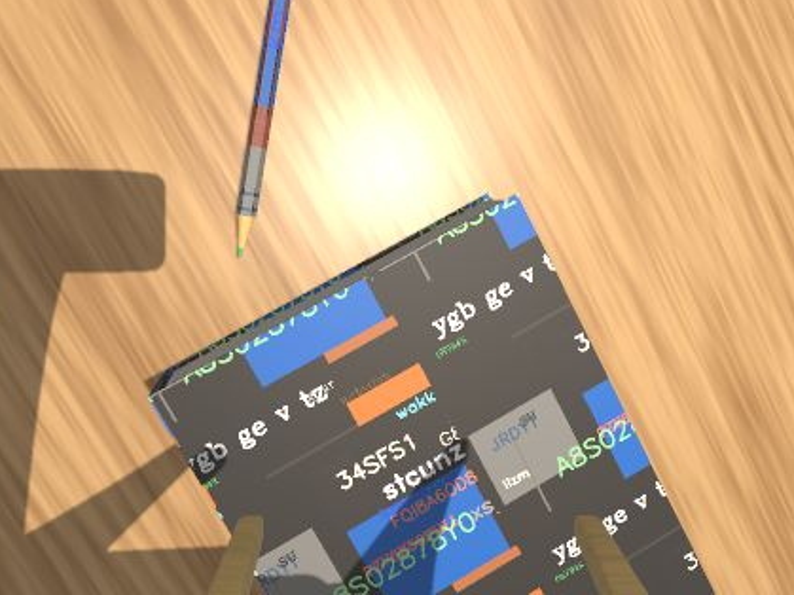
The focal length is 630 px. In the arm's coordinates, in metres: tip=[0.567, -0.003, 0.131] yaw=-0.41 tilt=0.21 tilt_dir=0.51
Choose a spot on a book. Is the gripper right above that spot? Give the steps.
Book: at (427, 429)
Where the gripper would land: (377, 415)
Gap right in the image ≈ 0.017 m
Gap up in the image ≈ -0.006 m
Image right, in the arm's axes = (cos(yaw), sin(yaw)) = (cos(-0.41), sin(-0.41)) = (0.917, -0.399)
Image up, in the arm's axes = (-sin(yaw), cos(yaw)) = (0.399, 0.917)
Move = gap right × image right + gap up × image up = 0.017 × (0.917, -0.399) + (-0.006) × (0.399, 0.917) = (0.013, -0.012) m
New position = tip + move = (0.567, -0.003) + (0.013, -0.012) = (0.580, -0.015) m
Distance to move = √(0.013² + (-0.012)²) = 0.018 m
Lined up (within 0.02 m)? 0.018 < 0.02, so yes
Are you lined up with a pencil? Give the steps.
Pencil: at (268, 80)
Where the gripper would land: (377, 415)
Gap right in the image ≈ -0.036 m
Gap up in the image ≈ 0.114 m
Image right, in the arm's axes = (cos(yaw), sin(yaw)) = (cos(-0.41), sin(-0.41)) = (0.917, -0.399)
Image up, in the arm's axes = (-sin(yaw), cos(yaw)) = (0.399, 0.917)
Move = gap right × image right + gap up × image up = -0.036 × (0.917, -0.399) + 0.114 × (0.399, 0.917) = (0.012, 0.119) m
New position = tip + move = (0.567, -0.003) + (0.012, 0.119) = (0.579, 0.116) m
Distance to move = √(0.012² + 0.119²) = 0.120 m
Lined up (within 0.02 m)? 0.120 ≥ 0.02, so no
